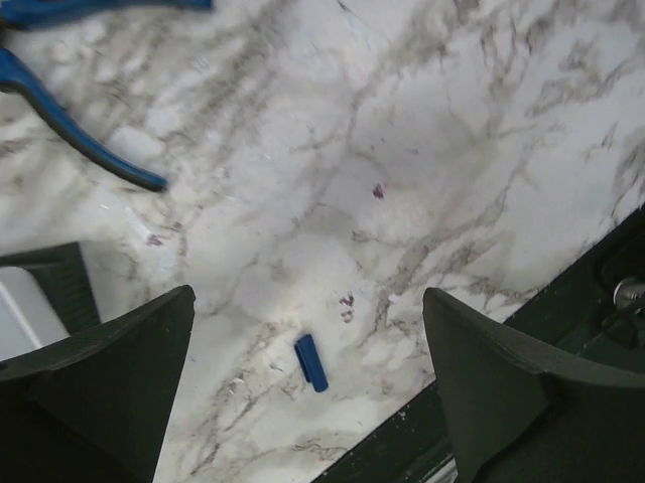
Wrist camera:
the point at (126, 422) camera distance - 9.7 cm
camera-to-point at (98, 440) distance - 8.6 cm
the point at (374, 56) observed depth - 26.0 cm
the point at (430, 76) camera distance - 26.7 cm
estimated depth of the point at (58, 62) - 23.3 cm
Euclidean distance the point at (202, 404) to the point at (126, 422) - 19.5 cm
